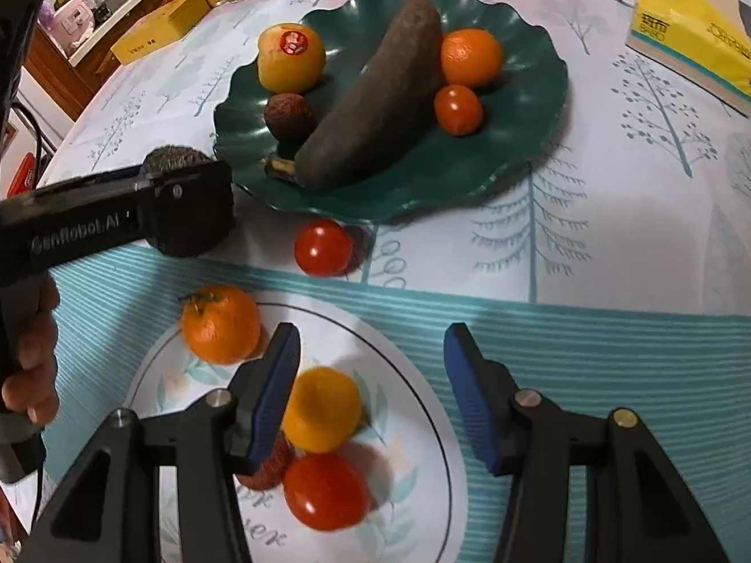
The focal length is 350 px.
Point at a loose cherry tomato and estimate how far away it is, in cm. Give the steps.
Position in the image: (323, 247)
Edges: (295, 240), (356, 257)
Span in the image = sqrt((356 - 295)^2 + (257 - 240)^2) = 63 px
Actual span: about 3.0 cm
Distance = focal length * actual span / span in the image = 350 * 3.0 / 63 = 16.7 cm
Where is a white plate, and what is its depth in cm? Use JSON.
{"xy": [416, 395], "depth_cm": 13.8}
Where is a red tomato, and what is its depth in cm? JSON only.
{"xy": [326, 492], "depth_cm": 10.4}
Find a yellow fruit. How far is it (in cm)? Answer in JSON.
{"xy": [320, 409], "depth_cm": 12.0}
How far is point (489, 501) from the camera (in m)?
0.11
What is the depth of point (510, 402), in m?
0.07
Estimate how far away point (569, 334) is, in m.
0.13
